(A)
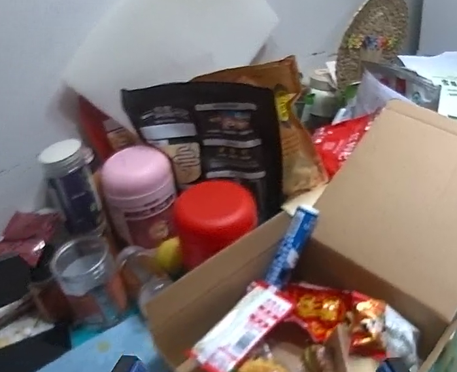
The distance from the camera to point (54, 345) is forty-nine centimetres.
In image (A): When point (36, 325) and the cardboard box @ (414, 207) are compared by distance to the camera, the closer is the cardboard box @ (414, 207).
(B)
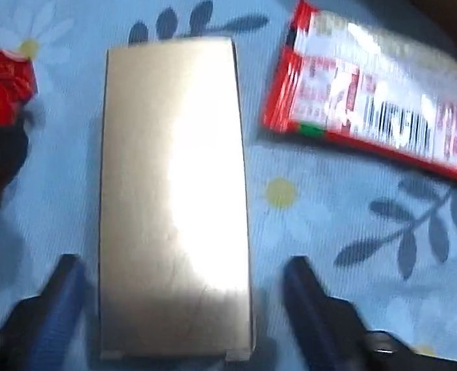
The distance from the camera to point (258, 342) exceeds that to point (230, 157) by two centimetres.
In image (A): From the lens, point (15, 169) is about fifty-six centimetres away.
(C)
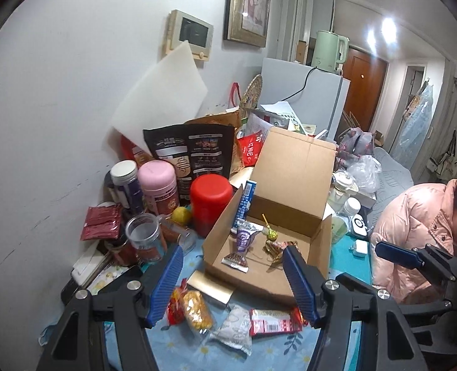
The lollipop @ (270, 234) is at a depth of fifty centimetres.
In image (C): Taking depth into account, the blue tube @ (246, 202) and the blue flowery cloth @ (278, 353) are thirty-nine centimetres apart.
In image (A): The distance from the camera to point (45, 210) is sixty centimetres.
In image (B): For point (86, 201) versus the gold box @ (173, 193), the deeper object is point (86, 201).
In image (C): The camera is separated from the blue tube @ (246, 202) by fifty centimetres.
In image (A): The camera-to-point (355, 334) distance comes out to thirty-seven centimetres.
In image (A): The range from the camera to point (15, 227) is fifty-five centimetres.
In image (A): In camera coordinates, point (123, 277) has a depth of fifty-four centimetres.
